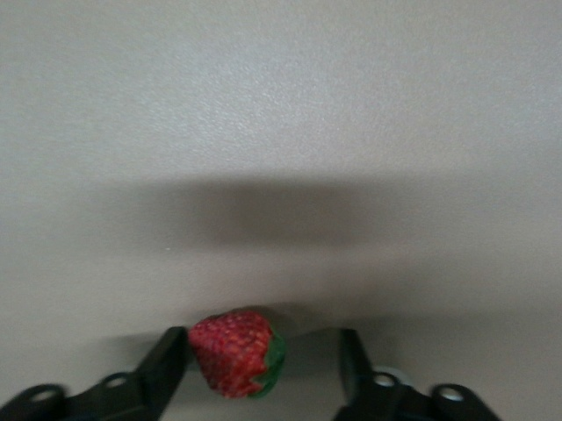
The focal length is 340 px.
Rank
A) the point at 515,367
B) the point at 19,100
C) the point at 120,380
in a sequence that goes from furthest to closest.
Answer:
the point at 515,367 > the point at 19,100 > the point at 120,380

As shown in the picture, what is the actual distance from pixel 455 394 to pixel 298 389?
2.95 inches

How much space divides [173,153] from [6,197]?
7.0 cm

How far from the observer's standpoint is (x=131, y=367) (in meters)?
0.150

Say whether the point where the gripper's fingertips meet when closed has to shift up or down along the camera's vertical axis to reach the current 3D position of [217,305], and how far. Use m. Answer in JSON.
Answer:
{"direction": "up", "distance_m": 0.023}

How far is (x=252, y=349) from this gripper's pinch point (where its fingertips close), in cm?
4.1

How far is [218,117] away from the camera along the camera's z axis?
0.438ft

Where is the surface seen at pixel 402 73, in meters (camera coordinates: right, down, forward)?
(0.047, -0.056, 0.133)

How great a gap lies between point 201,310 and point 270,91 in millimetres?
96

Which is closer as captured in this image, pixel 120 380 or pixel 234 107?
pixel 120 380

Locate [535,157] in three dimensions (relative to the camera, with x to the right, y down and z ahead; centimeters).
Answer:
(10.4, -2.4, 14.0)

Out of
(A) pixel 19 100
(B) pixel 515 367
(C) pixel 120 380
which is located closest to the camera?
(C) pixel 120 380

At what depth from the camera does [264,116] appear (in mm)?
134

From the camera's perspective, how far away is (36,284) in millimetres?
142

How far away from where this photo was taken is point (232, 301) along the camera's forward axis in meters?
0.146

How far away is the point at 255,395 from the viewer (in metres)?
0.128

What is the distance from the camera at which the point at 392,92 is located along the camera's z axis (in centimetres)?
13.4

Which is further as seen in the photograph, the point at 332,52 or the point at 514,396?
the point at 514,396

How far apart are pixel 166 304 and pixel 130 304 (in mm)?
15

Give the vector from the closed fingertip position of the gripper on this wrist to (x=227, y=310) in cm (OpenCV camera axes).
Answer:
(-1.4, -2.1, -1.8)

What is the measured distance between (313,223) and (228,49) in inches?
2.98

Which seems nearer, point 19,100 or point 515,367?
point 19,100

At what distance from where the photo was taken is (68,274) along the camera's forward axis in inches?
5.60

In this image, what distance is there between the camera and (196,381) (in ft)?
0.497

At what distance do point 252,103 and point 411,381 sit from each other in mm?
141

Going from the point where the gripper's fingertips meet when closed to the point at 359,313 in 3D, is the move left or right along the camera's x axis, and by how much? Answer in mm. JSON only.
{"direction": "right", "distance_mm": 44}

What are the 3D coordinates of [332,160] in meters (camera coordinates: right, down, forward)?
(0.020, -0.022, 0.138)
